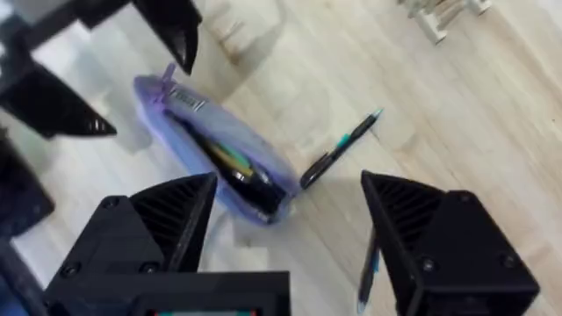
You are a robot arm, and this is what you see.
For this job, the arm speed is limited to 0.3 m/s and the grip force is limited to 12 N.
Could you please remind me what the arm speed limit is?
The arm speed limit is 0.3 m/s.
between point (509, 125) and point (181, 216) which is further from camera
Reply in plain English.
Point (509, 125) is more distant.
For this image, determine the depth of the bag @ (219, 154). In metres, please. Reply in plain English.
Roughly 0.369 m from the viewpoint.
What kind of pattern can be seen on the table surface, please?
A light wood grain.
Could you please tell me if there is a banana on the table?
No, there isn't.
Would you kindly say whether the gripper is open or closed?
It is open.
